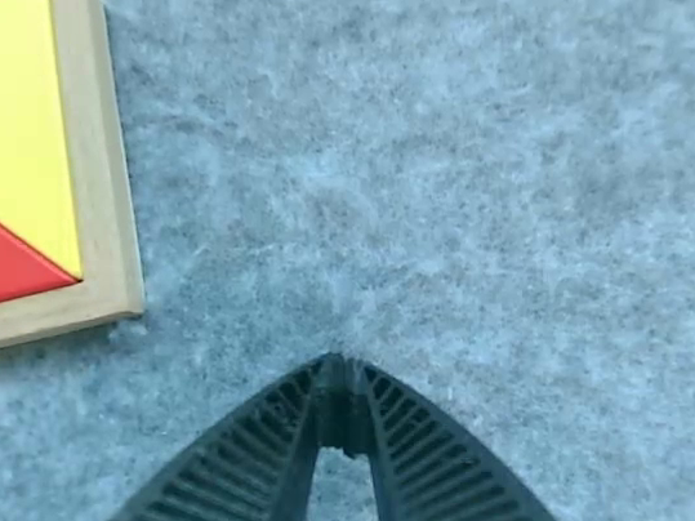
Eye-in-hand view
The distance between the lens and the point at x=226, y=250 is 0.147 m.
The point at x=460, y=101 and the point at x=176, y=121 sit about 0.074 m from each other.
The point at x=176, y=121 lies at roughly 0.155 m from the camera.
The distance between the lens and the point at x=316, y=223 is 0.144 m.
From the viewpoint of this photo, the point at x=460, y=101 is 0.142 m away.
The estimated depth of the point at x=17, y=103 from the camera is 0.153 m.
